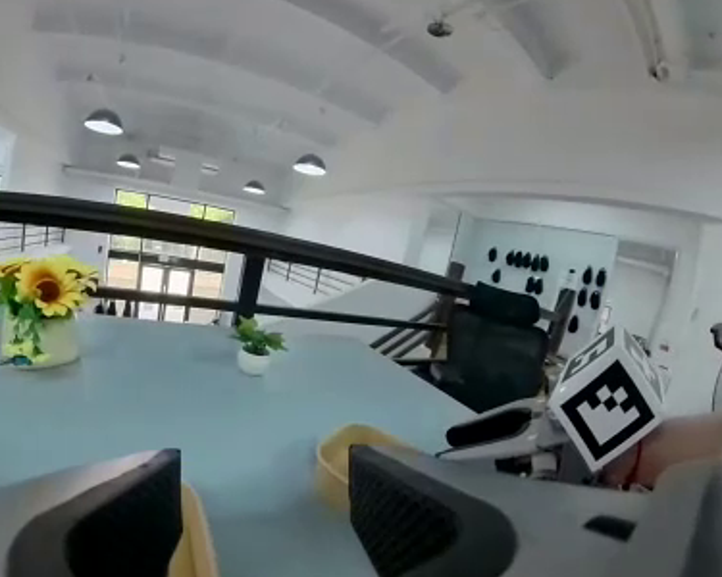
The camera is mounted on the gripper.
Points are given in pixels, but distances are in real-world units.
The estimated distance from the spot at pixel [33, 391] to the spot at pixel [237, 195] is 6.56 m.
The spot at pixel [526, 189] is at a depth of 3.13 m.
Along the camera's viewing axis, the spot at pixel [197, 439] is 0.27 m out.
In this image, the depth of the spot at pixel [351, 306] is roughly 2.91 m.
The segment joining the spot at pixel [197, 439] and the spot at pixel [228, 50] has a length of 4.57 m.
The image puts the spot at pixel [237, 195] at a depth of 5.94 m.
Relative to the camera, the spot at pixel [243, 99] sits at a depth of 3.98 m.
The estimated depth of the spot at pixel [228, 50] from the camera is 3.03 m.
